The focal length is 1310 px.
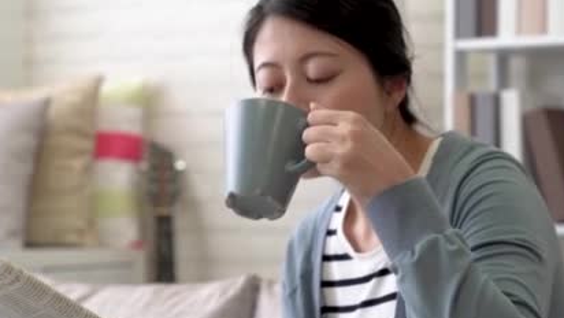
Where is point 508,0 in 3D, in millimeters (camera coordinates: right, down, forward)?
(481, -336, 2785)

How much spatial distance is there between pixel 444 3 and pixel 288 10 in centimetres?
192

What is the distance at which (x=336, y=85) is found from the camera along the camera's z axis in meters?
1.33

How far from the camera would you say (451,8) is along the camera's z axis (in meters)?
2.84

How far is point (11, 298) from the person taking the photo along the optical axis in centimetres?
117

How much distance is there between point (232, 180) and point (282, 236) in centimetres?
216

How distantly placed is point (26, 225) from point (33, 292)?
217 centimetres

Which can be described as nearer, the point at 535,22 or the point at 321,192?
the point at 535,22

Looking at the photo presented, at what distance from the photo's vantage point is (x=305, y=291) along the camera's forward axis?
60.3 inches

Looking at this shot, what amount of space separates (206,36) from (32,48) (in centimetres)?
58

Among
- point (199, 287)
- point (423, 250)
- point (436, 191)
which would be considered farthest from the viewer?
point (199, 287)

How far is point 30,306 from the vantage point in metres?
1.17

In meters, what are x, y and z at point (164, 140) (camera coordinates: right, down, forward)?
(-0.32, -0.05, 3.53)

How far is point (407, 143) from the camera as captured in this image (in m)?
1.46

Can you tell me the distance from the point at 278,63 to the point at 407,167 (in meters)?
0.26

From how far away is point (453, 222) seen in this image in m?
1.30

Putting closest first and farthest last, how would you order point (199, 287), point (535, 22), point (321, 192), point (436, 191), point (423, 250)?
1. point (423, 250)
2. point (436, 191)
3. point (199, 287)
4. point (535, 22)
5. point (321, 192)

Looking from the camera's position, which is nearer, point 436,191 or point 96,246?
point 436,191

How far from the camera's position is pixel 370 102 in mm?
1365

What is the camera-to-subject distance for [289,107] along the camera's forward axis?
1.20 metres

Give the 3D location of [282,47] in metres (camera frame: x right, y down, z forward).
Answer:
(0.00, -0.11, 1.34)

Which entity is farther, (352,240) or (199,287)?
(199,287)

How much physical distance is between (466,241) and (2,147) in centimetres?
212
